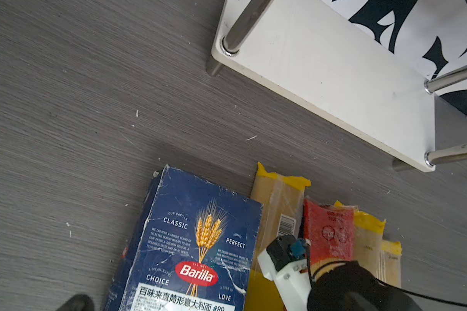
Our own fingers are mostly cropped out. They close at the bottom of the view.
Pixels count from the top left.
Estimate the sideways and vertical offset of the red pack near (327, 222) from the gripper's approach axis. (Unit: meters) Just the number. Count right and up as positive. 0.177, -0.162
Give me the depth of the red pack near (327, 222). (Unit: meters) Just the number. 0.391
